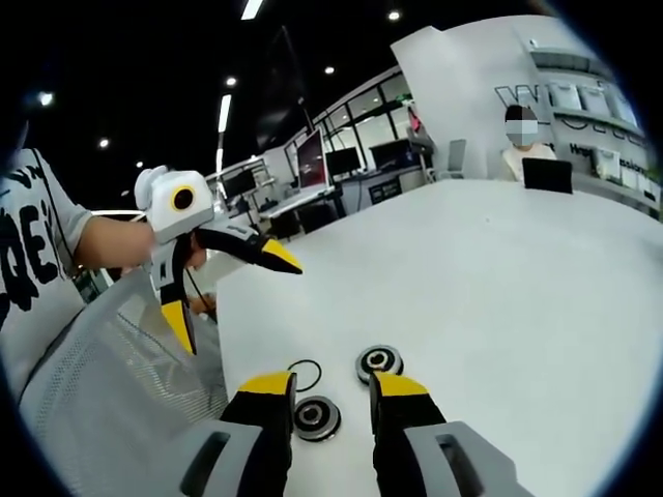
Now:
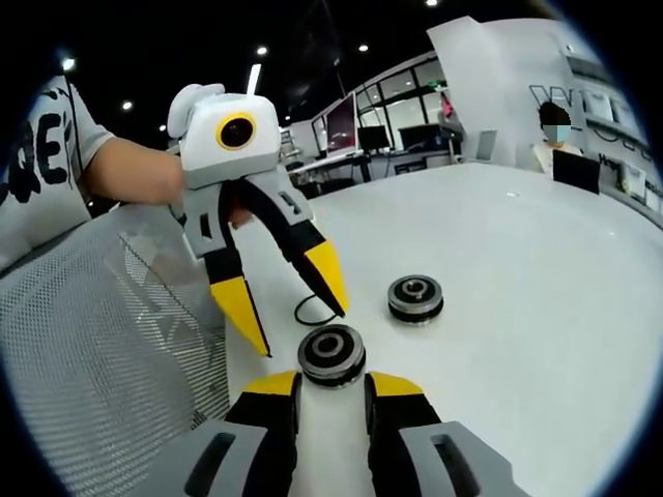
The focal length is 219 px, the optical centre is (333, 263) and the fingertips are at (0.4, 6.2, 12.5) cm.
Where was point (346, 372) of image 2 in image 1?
[326, 433]
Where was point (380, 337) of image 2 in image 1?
[352, 401]
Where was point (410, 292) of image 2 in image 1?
[373, 364]
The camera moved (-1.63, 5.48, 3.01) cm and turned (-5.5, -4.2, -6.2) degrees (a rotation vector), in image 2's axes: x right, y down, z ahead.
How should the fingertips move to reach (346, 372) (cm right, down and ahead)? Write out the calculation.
Same point in image 1: (326, 433)
Lens distortion: too large to triangulate
Depth by eye ~ 11.3 cm
Right of the camera ~ 0.7 cm
Down from the camera ~ 6.1 cm
Offset = (right, down, depth) - fingertips = (0.7, 6.1, 11.3) - (0.4, 6.2, 12.5) = (0.3, -0.1, -1.2) cm
Between the fingers? yes
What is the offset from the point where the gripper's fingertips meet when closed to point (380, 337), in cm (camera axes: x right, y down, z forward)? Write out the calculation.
Same point in image 1: (352, 401)
Lens distortion: too large to triangulate
Depth by eye ~ 14.8 cm
Right of the camera ~ 3.4 cm
Down from the camera ~ 5.3 cm
Offset = (right, down, depth) - fingertips = (3.4, 5.3, 14.8) - (0.4, 6.2, 12.5) = (3.0, -0.9, 2.3) cm
Between the fingers? no
